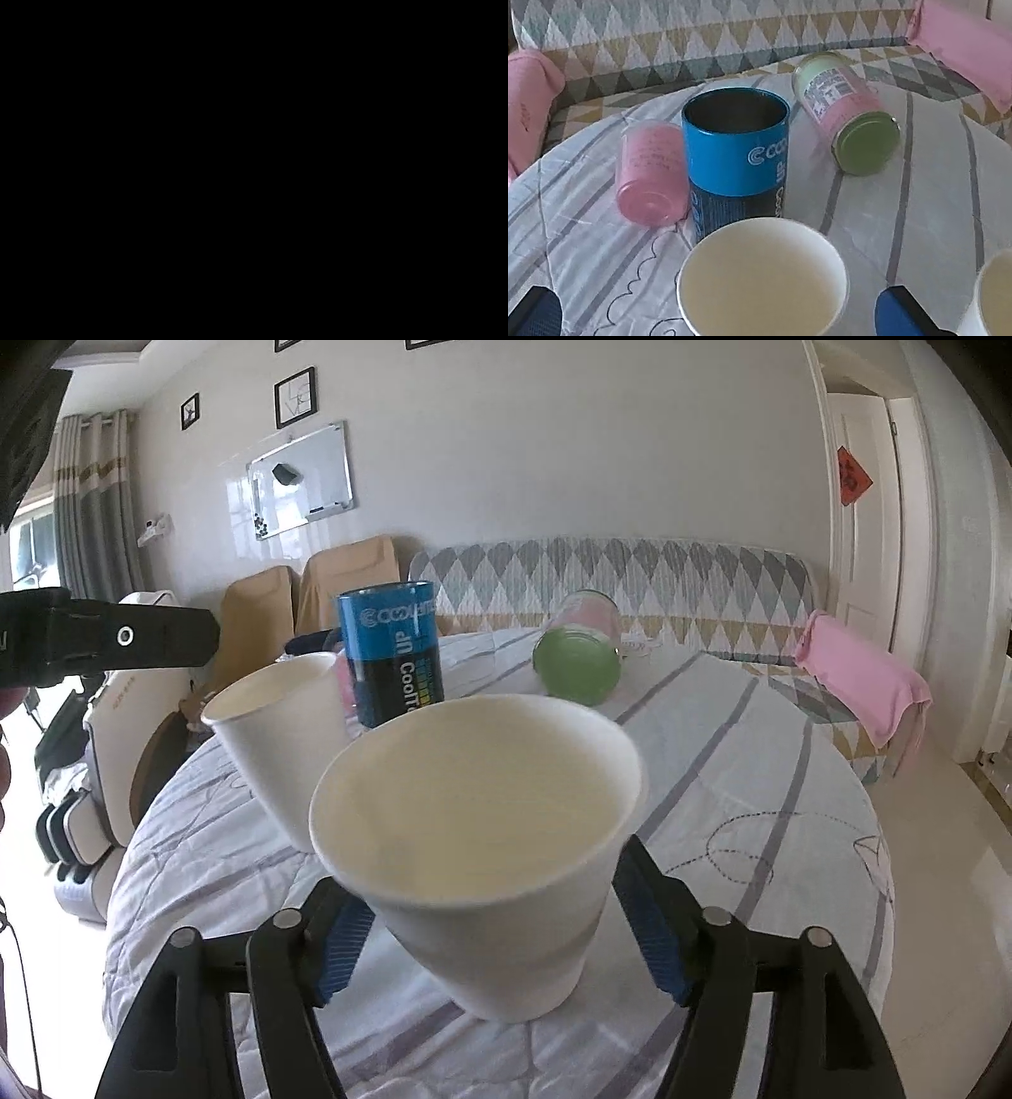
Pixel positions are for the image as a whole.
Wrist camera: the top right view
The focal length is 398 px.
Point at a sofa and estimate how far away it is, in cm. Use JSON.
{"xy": [711, 11], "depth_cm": 122.8}
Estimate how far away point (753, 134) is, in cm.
20.8
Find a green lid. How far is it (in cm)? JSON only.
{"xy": [850, 127], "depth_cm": 30.0}
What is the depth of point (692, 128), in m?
0.218
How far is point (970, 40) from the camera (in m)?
1.113
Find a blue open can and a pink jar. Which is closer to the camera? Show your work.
Blue open can: pixel (737, 158), depth: about 21.6 cm
Pink jar: pixel (653, 175), depth: about 28.0 cm
Depths: 21.6 < 28.0
Closer to the camera: blue open can
